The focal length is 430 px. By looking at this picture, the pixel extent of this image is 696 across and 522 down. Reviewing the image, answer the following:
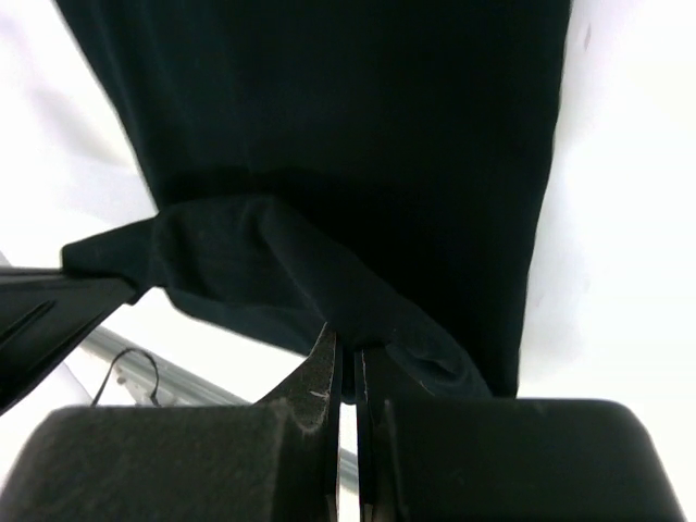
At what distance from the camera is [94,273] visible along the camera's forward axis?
0.726 ft

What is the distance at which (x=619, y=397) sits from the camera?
193mm

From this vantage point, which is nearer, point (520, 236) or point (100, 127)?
point (520, 236)

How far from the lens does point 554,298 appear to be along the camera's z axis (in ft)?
0.590

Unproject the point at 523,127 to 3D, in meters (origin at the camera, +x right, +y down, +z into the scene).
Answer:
(0.057, -0.045, 0.142)

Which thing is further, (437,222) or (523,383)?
(523,383)

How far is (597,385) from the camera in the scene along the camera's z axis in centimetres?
19.5

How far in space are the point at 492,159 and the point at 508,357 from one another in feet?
0.320

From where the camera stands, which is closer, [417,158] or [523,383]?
[417,158]

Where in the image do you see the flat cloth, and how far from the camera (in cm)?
(359, 98), 16.1 cm

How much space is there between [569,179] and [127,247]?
0.206 m

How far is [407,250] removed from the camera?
0.191 m

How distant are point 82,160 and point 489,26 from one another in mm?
299

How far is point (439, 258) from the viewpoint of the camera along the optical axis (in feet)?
0.607

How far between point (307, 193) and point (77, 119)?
0.628 feet

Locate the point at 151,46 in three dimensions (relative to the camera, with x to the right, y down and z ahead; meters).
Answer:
(-0.094, -0.102, 0.197)

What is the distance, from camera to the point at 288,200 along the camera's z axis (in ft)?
0.678

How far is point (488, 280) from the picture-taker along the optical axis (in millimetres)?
180
